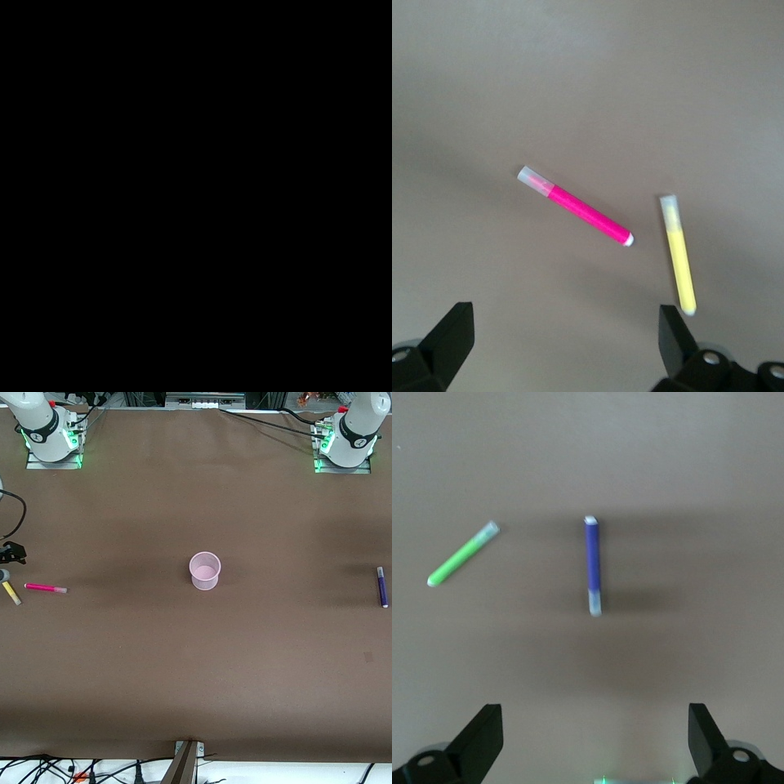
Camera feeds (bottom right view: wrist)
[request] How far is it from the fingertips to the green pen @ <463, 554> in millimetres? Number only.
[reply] 334
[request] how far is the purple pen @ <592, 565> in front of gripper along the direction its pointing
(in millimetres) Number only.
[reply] 248
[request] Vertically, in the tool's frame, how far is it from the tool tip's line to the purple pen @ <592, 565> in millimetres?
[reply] 74 up
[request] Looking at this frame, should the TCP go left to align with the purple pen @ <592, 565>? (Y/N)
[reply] Y.
